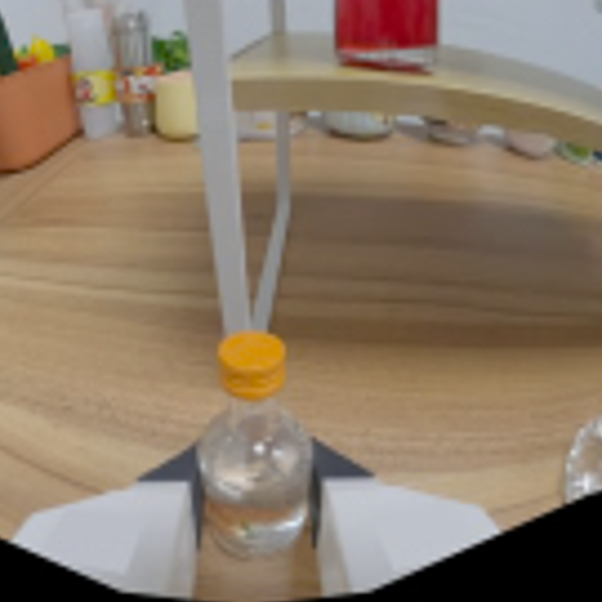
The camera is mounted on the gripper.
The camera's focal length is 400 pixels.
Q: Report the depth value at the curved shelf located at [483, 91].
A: Close to 98 mm.
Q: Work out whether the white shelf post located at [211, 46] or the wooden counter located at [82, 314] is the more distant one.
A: The wooden counter is further.
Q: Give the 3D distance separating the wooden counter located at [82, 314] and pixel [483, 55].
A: It comes to 348 mm.
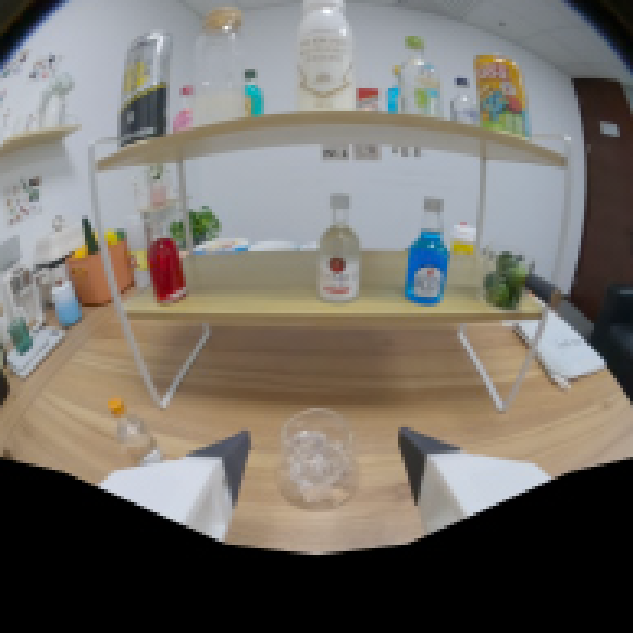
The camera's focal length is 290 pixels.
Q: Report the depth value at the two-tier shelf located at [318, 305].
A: Close to 267 mm.
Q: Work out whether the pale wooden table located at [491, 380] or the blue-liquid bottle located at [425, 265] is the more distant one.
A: The pale wooden table is further.
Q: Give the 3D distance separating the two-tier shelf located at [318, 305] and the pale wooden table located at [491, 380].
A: It comes to 312 mm.
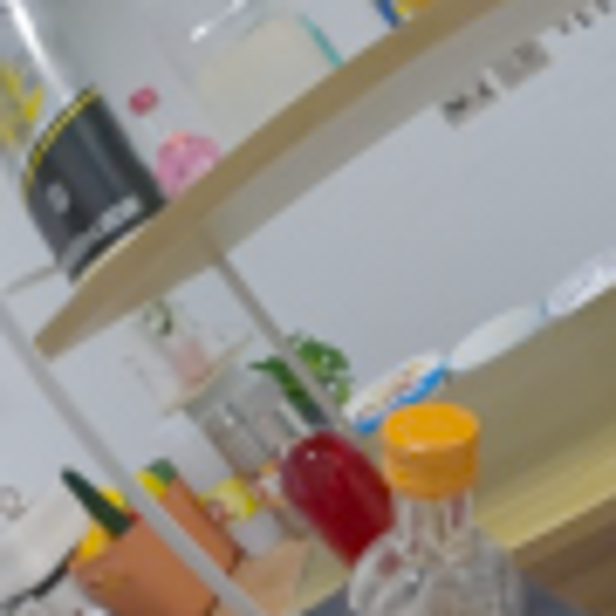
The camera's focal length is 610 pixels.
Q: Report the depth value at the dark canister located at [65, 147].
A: Close to 216 mm.
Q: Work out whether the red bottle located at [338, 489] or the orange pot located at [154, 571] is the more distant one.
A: The orange pot is further.
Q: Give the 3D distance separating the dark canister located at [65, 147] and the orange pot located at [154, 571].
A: It comes to 596 mm.
